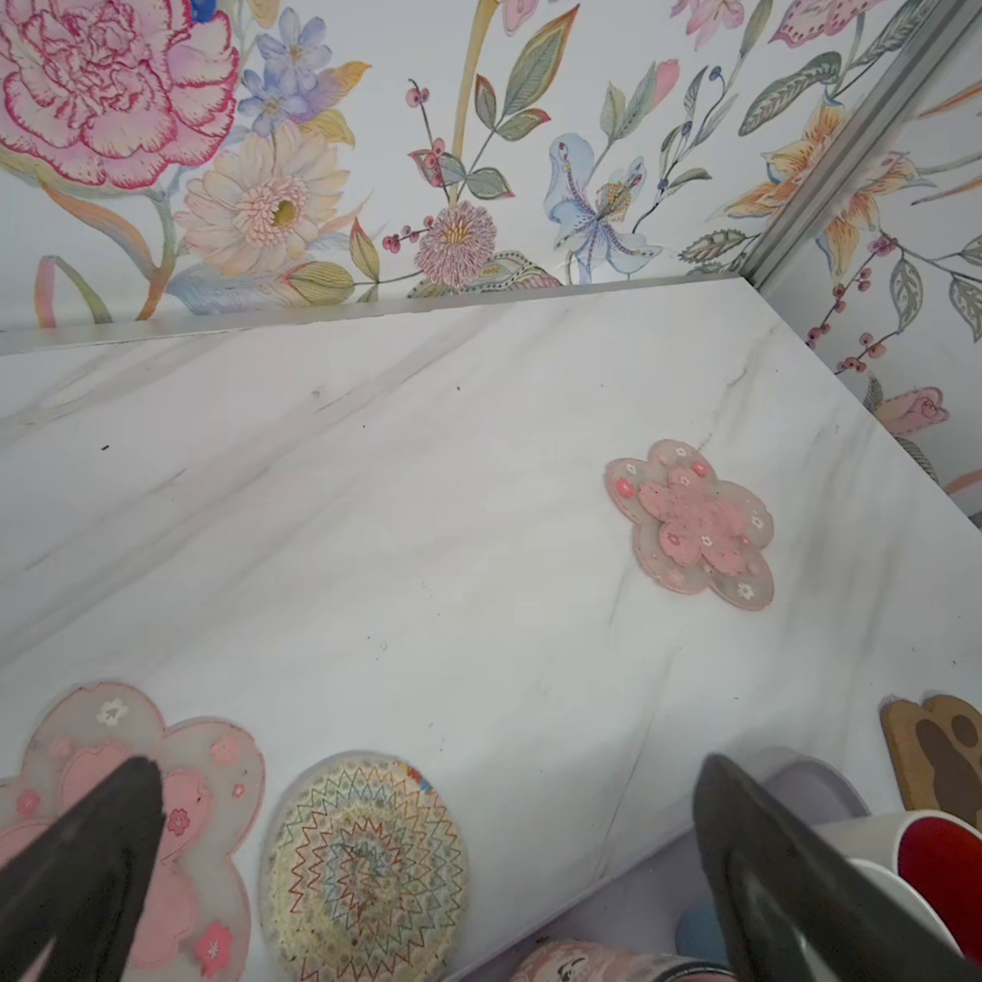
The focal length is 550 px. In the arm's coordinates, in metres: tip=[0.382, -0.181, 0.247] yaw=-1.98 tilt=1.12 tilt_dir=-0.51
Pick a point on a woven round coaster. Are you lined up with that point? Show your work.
Woven round coaster: pixel (365, 868)
Where the gripper would land if lowered vertically: (324, 880)
Gap right in the picture ~ 0.020 m
Gap up in the picture ~ 0.005 m
Picture right, in the arm's axes = (cos(yaw), sin(yaw)) = (cos(-1.98), sin(-1.98)) = (-0.398, -0.917)
Picture up, in the arm's axes = (-sin(yaw), cos(yaw)) = (0.917, -0.398)
Move = gap right * picture right + gap up * picture up = 0.020 * (-0.398, -0.917) + 0.005 * (0.917, -0.398) = (-0.003, -0.020) m
Goal = tip + move = (0.382, -0.181) + (-0.003, -0.020) = (0.379, -0.201) m
Length of the move = sqrt((-0.003)**2 + (-0.020)**2) = 0.02022 m
Lined up (within 0.02 m)? 0.02022 >= 0.02, so no
